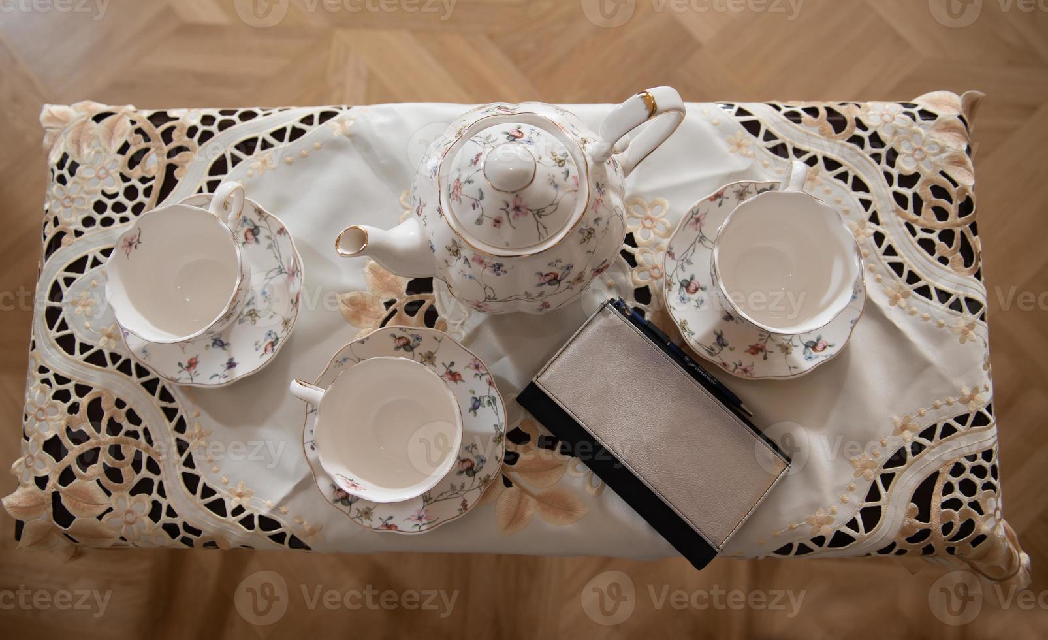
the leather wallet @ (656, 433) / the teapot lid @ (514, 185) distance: 230 mm.
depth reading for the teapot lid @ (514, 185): 440 mm.
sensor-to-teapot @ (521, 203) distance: 449 mm.
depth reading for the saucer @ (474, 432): 571 mm.
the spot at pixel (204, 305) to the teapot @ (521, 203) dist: 294 mm.
